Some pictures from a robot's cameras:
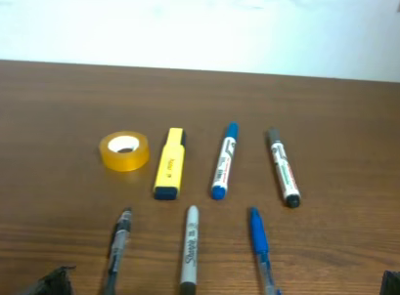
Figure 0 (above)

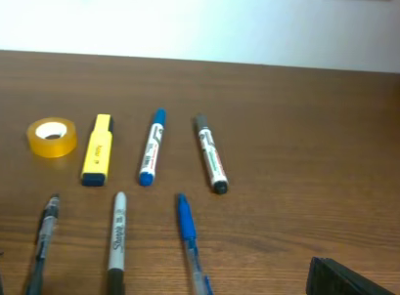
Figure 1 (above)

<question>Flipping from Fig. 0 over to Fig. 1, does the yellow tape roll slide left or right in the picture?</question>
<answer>left</answer>
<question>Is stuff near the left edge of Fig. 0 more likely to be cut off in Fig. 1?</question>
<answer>yes</answer>
